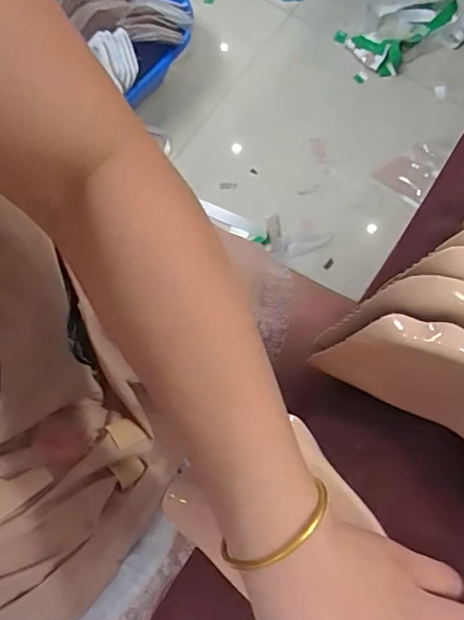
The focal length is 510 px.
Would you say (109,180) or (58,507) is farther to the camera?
(58,507)

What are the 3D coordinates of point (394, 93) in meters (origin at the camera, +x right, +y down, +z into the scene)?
(0.383, -0.502, 1.186)

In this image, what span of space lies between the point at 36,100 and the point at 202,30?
3.985 feet

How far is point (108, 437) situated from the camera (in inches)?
15.75

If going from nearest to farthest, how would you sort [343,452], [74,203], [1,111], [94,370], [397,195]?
1. [1,111]
2. [74,203]
3. [343,452]
4. [94,370]
5. [397,195]

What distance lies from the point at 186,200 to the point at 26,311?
15.3 centimetres

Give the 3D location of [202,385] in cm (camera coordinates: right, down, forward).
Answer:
(-1.2, 3.5, 23.2)

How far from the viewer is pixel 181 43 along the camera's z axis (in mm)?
1047

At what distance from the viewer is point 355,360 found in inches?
11.24

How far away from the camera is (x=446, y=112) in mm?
1136

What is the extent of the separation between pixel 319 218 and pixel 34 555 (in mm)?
900

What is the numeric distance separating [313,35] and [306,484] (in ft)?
4.118

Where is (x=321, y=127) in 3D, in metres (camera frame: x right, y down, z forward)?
(0.214, -0.422, 1.192)

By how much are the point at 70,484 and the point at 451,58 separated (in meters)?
1.262

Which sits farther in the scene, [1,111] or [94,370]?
[94,370]

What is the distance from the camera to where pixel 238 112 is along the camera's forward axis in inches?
48.63

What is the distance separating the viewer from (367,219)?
43.47 inches

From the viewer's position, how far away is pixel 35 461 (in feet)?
1.234

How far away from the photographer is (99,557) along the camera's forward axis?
14.07 inches

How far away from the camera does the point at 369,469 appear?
317 millimetres

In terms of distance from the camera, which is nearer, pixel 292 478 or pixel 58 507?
pixel 292 478

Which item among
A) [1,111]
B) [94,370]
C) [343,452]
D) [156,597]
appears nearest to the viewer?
[1,111]

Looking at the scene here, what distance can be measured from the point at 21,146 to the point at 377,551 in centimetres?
24.8
